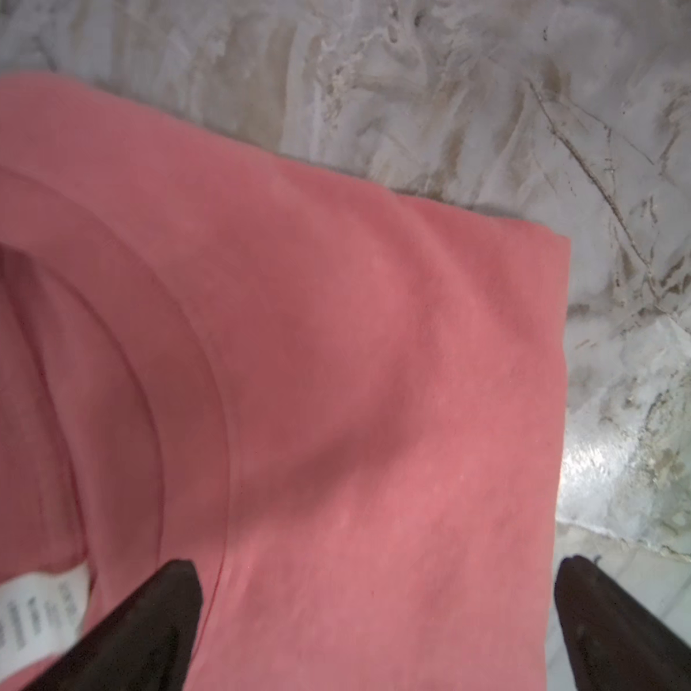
How far are the fingers' ends from the dusty pink t-shirt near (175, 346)?
A) 90 mm
B) 404 mm
C) 191 mm
Answer: A) 90 mm
